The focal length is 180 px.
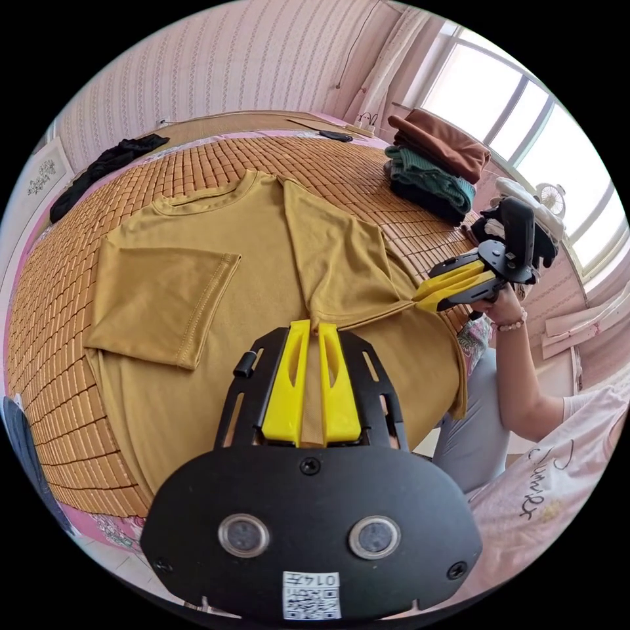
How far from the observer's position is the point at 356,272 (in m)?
0.273

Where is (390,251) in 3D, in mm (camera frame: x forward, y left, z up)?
(311, -136, 130)

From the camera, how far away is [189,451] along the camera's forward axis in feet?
0.453

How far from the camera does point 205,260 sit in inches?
8.88

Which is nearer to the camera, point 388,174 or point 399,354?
point 399,354

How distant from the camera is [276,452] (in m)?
0.049

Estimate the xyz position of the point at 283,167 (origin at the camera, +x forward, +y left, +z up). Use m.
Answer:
(0.400, 0.092, 0.427)

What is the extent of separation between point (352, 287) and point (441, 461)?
0.478 meters

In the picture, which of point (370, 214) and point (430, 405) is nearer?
point (430, 405)

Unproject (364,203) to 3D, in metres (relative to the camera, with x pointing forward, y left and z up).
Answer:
(0.391, -0.118, 0.289)

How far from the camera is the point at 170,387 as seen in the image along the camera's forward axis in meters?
0.158

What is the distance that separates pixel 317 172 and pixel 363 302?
0.426 meters

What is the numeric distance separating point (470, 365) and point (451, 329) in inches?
4.50

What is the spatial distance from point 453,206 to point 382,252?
409mm

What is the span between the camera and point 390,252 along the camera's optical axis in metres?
0.311

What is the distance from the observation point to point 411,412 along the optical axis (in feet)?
0.689

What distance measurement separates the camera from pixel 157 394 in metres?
0.150

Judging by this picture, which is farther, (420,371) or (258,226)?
(258,226)

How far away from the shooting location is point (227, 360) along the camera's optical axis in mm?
187

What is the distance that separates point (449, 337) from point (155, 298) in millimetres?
453

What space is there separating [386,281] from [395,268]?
5.2 cm

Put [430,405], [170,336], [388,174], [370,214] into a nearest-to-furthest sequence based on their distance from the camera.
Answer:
[170,336], [430,405], [370,214], [388,174]

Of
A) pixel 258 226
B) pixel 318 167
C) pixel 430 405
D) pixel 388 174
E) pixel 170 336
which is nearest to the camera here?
pixel 170 336
